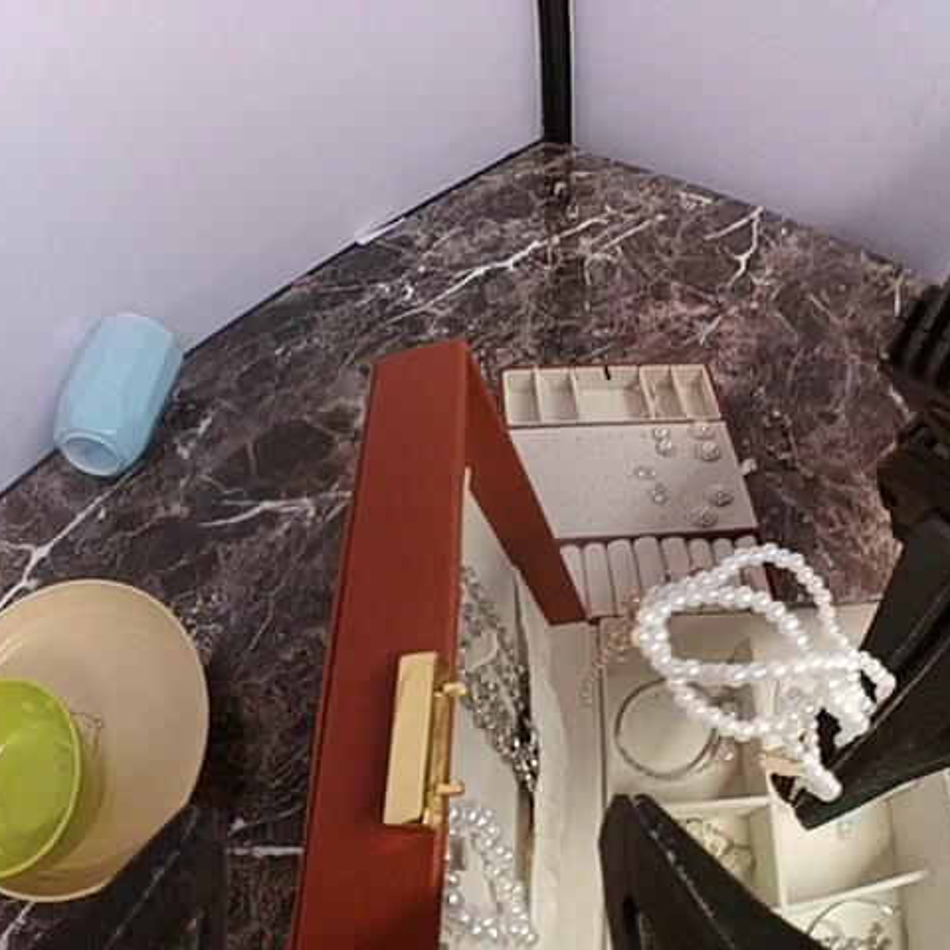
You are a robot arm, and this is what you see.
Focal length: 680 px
Ignoring left-right and up-down, how far ahead of the fingers along the tool axis is the case located at (446, 499)?
A: 7 centimetres B: 3 centimetres C: 4 centimetres D: 1 centimetre
A
To line the hand up with the case located at (446, 499), how far left or right, and how far up or down?
A: right by 1 centimetre, up by 2 centimetres B: right by 1 centimetre, down by 2 centimetres
A
Camera distance of the gold clasp located at (420, 786)?
A: 28 centimetres B: 11 centimetres C: 17 centimetres
B
